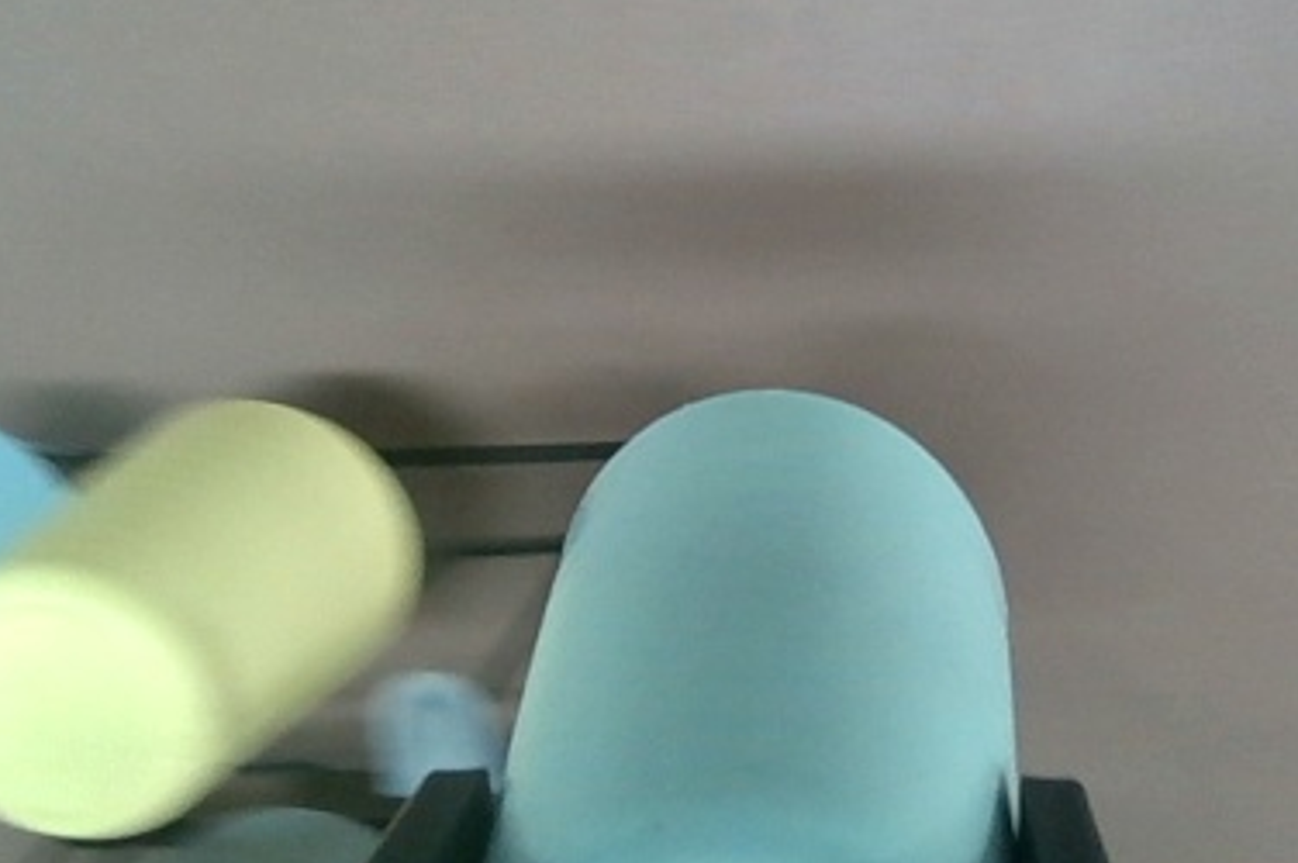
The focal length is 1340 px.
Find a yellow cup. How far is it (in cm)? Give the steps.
Position in the image: (163, 612)
Opposite edges: (64, 499), (264, 746)
Apparent span = sqrt((264 - 64)^2 + (746 - 499)^2) = 318 px
True span ≈ 6.4 cm
Depth = focal length * true span / apparent span = 1340 * 6.4 / 318 = 27.0 cm
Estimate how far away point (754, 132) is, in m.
0.376
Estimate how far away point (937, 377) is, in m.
0.391
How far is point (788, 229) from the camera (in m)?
0.383
